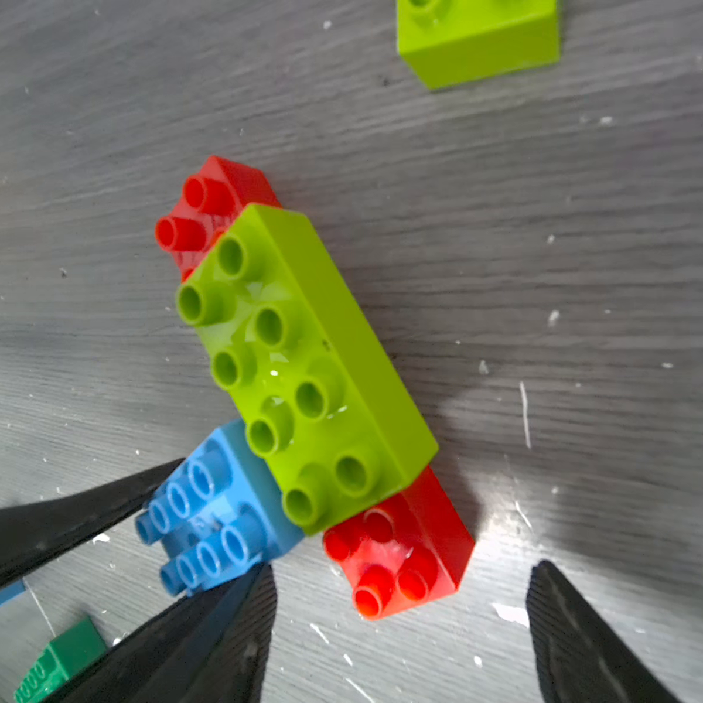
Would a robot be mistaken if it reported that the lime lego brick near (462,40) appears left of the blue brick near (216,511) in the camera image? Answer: yes
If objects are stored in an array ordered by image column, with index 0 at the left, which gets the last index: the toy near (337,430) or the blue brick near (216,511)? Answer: the toy
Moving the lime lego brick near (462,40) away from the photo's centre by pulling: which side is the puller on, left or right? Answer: right
